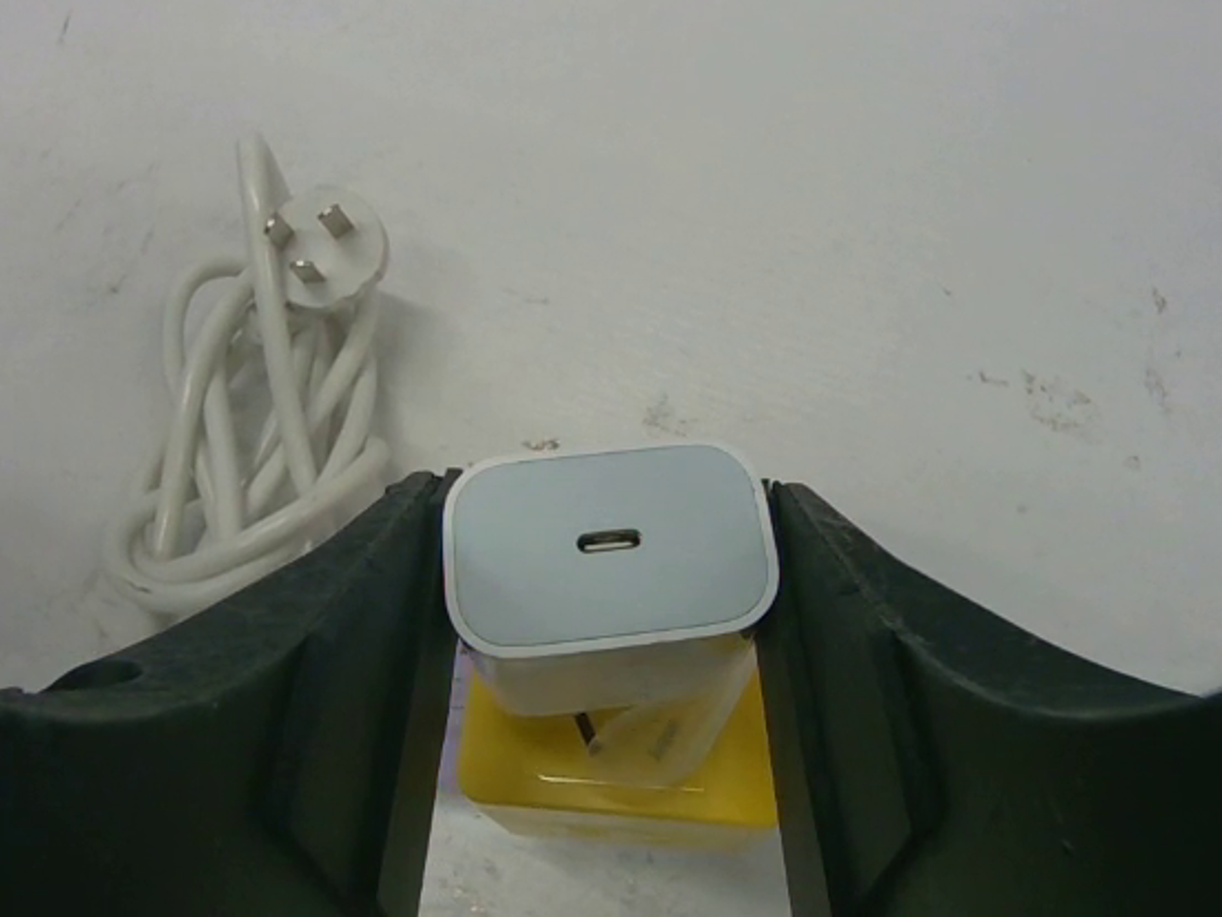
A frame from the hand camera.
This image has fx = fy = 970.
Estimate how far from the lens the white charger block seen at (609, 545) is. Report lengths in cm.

Depth: 12.3 centimeters.

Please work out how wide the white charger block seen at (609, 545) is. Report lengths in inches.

1.6 inches wide.

